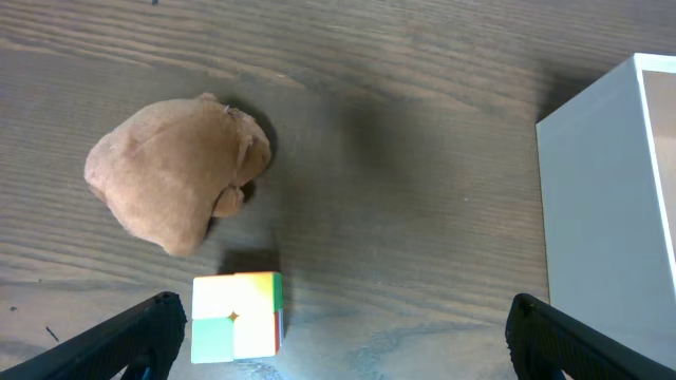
<question>How does the arm need to move the fingertips, in the gripper frame, to reach the small coloured puzzle cube?</question>
<answer>Estimate: 6.1 cm left, 8.8 cm down and 7.8 cm forward.</answer>
<question>fingertips to the brown plush toy, forward component along the approach axis only?</question>
<answer>11.1 cm.</answer>
<question>gripper has to go right for the brown plush toy? (Y/N)</question>
<answer>N</answer>
